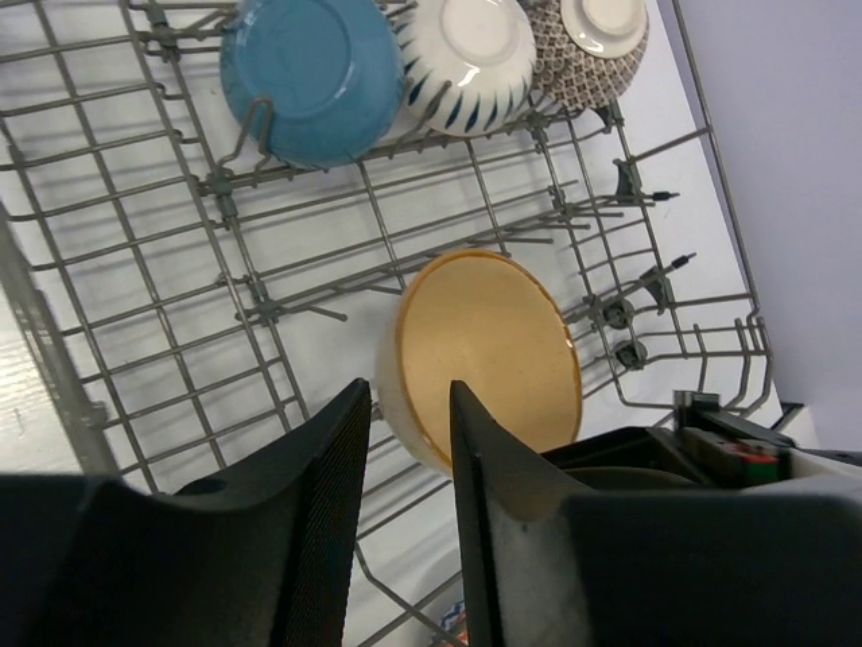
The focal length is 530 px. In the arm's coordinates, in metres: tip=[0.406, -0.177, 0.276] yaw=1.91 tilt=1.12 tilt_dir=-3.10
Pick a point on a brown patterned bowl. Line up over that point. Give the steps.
Brown patterned bowl: pixel (593, 47)
Going straight down, the gripper lands at: (232, 398)
Gap right in the image ≈ 0.230 m
Gap up in the image ≈ 0.278 m
Image right, in the arm's axes = (cos(yaw), sin(yaw)) = (cos(1.91), sin(1.91)) = (-0.333, 0.943)
Image up, in the arm's axes = (-sin(yaw), cos(yaw)) = (-0.943, -0.333)
Move = gap right · image right + gap up · image up = 0.230 · (-0.333, 0.943) + 0.278 · (-0.943, -0.333) = (-0.339, 0.124) m
New position = tip + move = (0.406, -0.177) + (-0.339, 0.124) = (0.067, -0.053) m
Length of the move = √((-0.339)² + 0.124²) = 0.361 m
Already lined up (within 0.02 m)? 0.361 ≥ 0.02, so no
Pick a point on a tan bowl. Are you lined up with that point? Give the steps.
Tan bowl: pixel (485, 351)
Going straight down, the gripper lands at: (232, 398)
Gap right in the image ≈ 0.088 m
Gap up in the image ≈ 0.023 m
Image right, in the arm's axes = (cos(yaw), sin(yaw)) = (cos(1.91), sin(1.91)) = (-0.333, 0.943)
Image up, in the arm's axes = (-sin(yaw), cos(yaw)) = (-0.943, -0.333)
Move = gap right · image right + gap up · image up = 0.088 · (-0.333, 0.943) + 0.023 · (-0.943, -0.333) = (-0.051, 0.075) m
New position = tip + move = (0.406, -0.177) + (-0.051, 0.075) = (0.355, -0.102) m
Length of the move = √((-0.051)² + 0.075²) = 0.091 m
Lined up (within 0.02 m)? 0.091 ≥ 0.02, so no
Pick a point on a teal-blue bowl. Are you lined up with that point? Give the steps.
Teal-blue bowl: pixel (313, 74)
Going straight down, the gripper lands at: (232, 398)
Gap right in the image ≈ 0.010 m
Gap up in the image ≈ 0.183 m
Image right, in the arm's axes = (cos(yaw), sin(yaw)) = (cos(1.91), sin(1.91)) = (-0.333, 0.943)
Image up, in the arm's axes = (-sin(yaw), cos(yaw)) = (-0.943, -0.333)
Move = gap right · image right + gap up · image up = 0.010 · (-0.333, 0.943) + 0.183 · (-0.943, -0.333) = (-0.176, -0.052) m
New position = tip + move = (0.406, -0.177) + (-0.176, -0.052) = (0.230, -0.229) m
Length of the move = √((-0.176)² + (-0.052)²) = 0.184 m
Lined up (within 0.02 m)? 0.184 ≥ 0.02, so no
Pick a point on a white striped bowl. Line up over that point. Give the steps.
White striped bowl: pixel (465, 61)
Going straight down, the gripper lands at: (232, 398)
Gap right in the image ≈ 0.111 m
Gap up in the image ≈ 0.226 m
Image right, in the arm's axes = (cos(yaw), sin(yaw)) = (cos(1.91), sin(1.91)) = (-0.333, 0.943)
Image up, in the arm's axes = (-sin(yaw), cos(yaw)) = (-0.943, -0.333)
Move = gap right · image right + gap up · image up = 0.111 · (-0.333, 0.943) + 0.226 · (-0.943, -0.333) = (-0.250, 0.029) m
New position = tip + move = (0.406, -0.177) + (-0.250, 0.029) = (0.156, -0.148) m
Length of the move = √((-0.250)² + 0.029²) = 0.252 m
Already lined up (within 0.02 m)? 0.252 ≥ 0.02, so no
